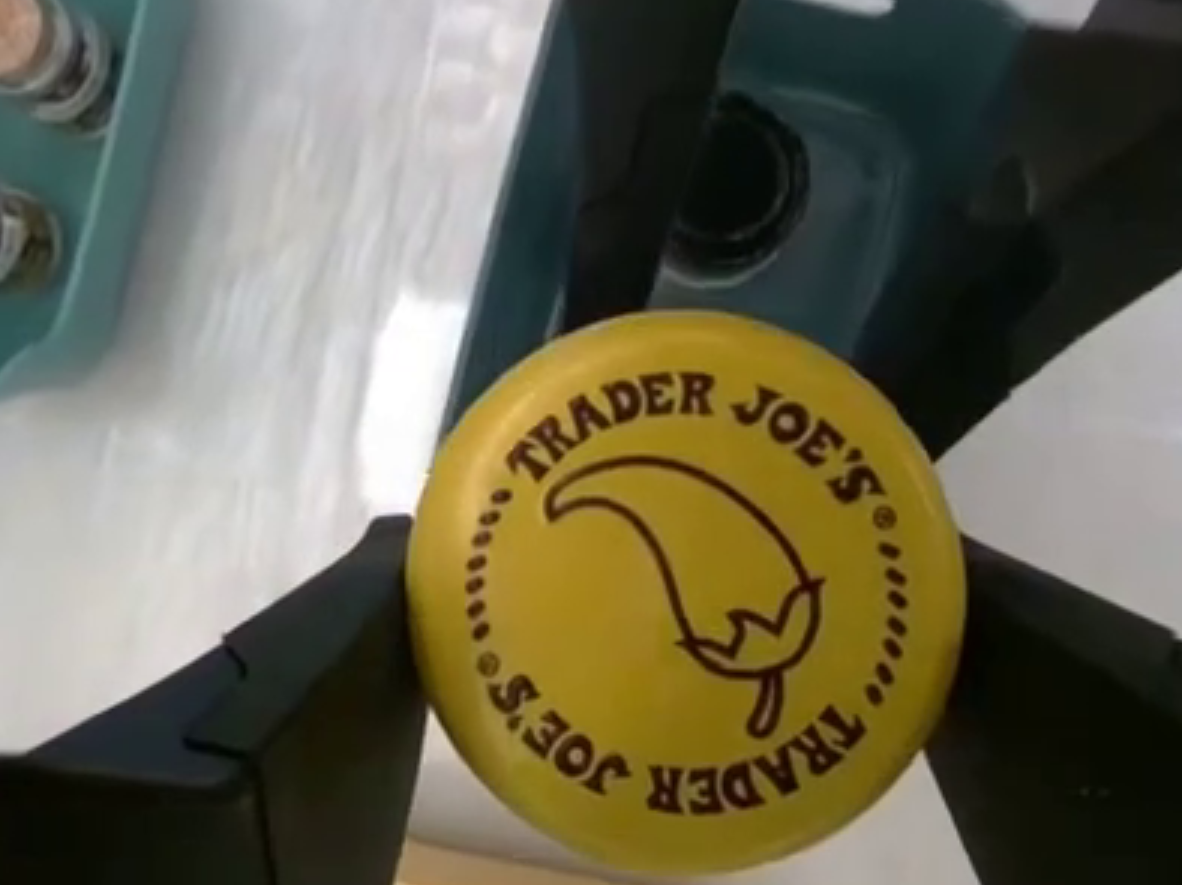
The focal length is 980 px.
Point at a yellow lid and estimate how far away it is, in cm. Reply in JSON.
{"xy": [688, 586], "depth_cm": 7.9}
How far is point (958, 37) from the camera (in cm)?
28.3
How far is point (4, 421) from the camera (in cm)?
35.2
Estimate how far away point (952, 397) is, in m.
0.115
